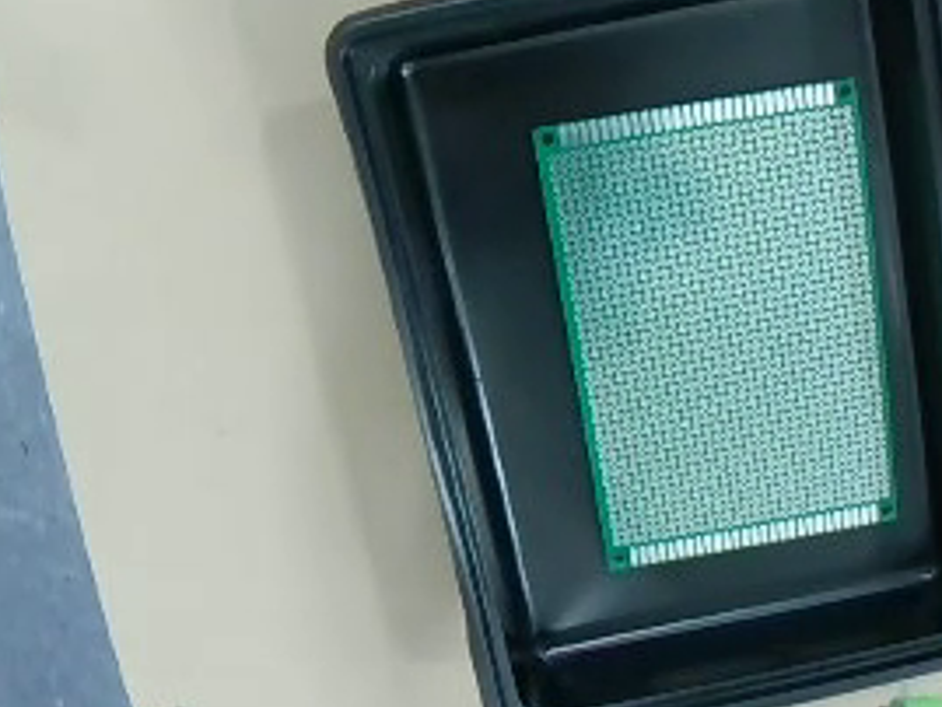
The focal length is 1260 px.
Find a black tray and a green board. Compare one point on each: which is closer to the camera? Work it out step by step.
Black tray: at (590, 645), depth: about 33.6 cm
Green board: at (705, 222), depth: about 30.4 cm
Compare the depths: 30.4 < 33.6
Answer: green board
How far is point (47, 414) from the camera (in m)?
1.222
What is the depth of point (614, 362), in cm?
31.5
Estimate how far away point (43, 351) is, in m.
0.314
